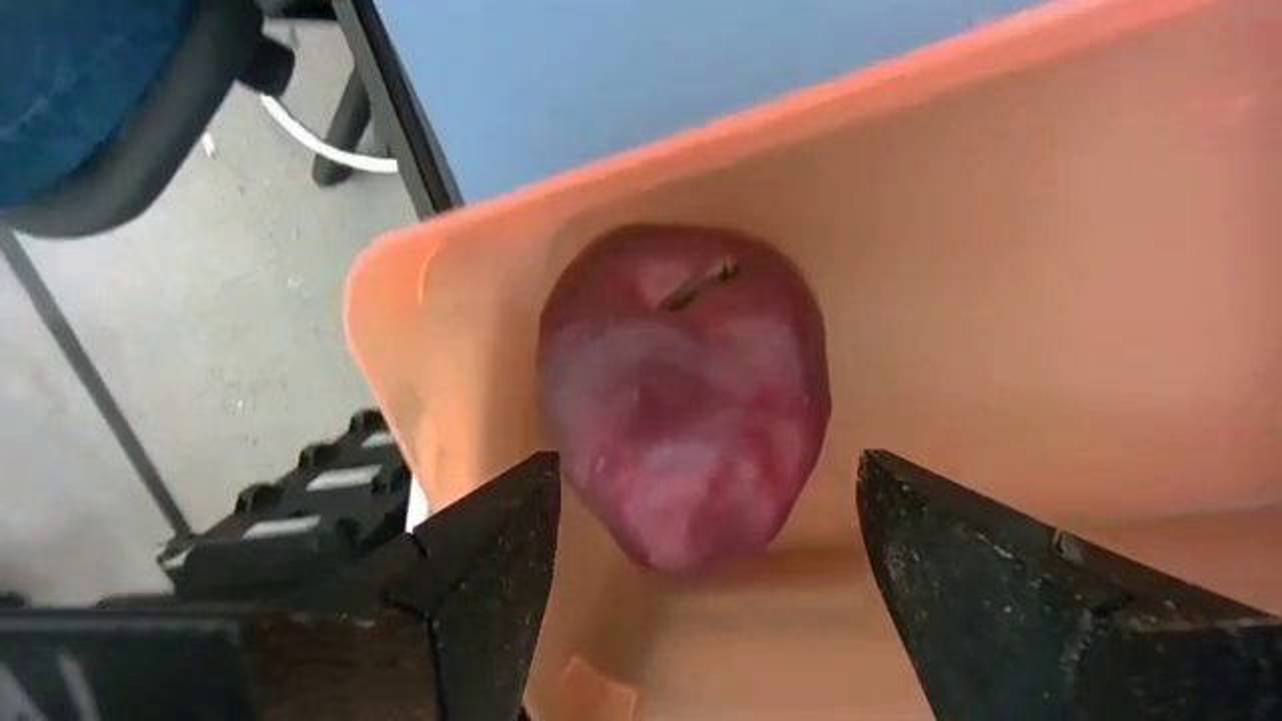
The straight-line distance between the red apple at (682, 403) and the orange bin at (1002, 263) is 8.1 centimetres.
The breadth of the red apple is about 6.5 centimetres.
